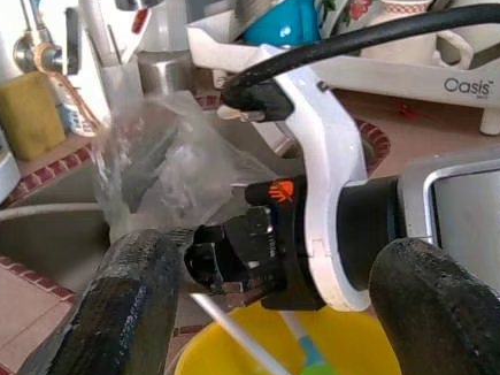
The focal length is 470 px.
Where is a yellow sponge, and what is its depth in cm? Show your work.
Position in the image: (23, 100)
Edges: (14, 78), (45, 151)
Apparent span = √((45 - 14)² + (151 - 78)²) = 79 px
Actual span ≈ 9.2 cm
Depth = focal length × actual span / apparent span = 470 × 9.2 / 79 = 54.7 cm
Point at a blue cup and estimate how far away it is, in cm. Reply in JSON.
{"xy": [289, 23], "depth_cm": 68.7}
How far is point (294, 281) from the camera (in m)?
0.20
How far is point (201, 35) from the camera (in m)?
0.68
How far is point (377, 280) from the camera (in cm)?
10.2
